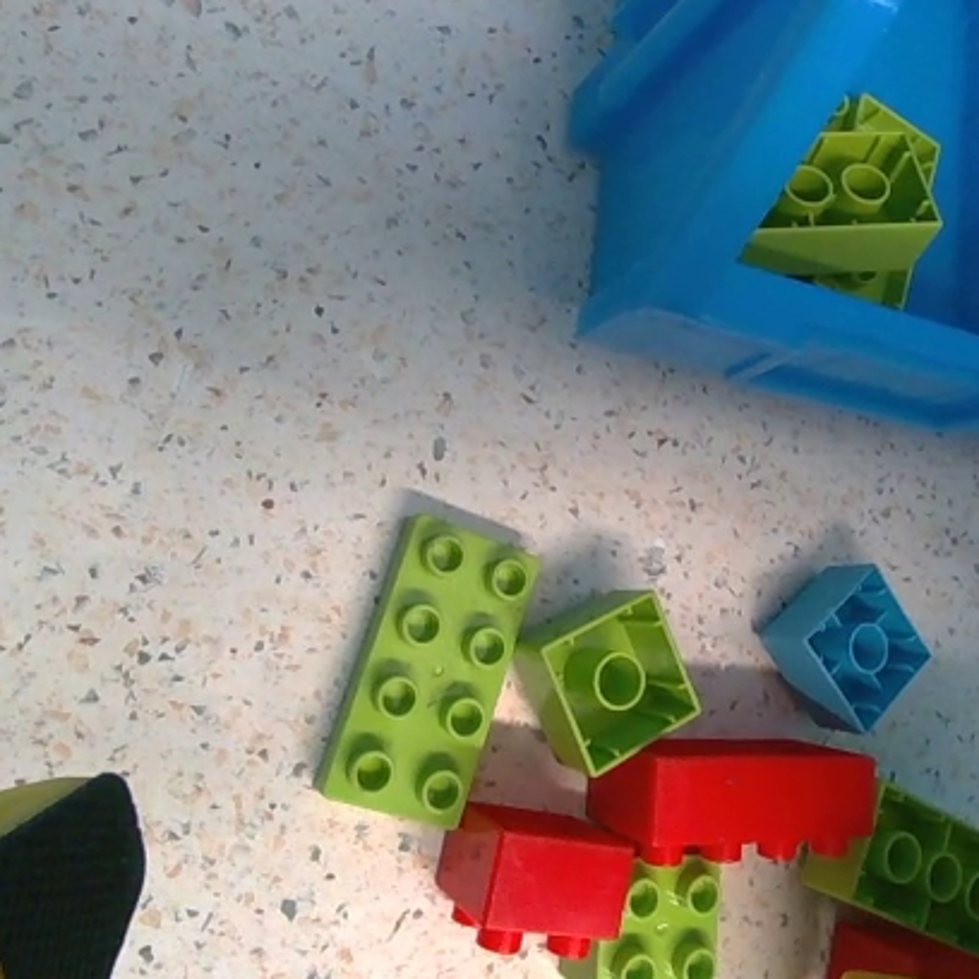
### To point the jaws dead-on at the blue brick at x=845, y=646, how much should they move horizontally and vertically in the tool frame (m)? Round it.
0.07 to the right / 0.07 down

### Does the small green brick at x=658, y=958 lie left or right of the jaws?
right

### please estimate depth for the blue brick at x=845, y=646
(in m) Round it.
0.24

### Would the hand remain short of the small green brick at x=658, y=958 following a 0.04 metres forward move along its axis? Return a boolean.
True

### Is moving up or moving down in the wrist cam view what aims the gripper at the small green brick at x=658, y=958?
down

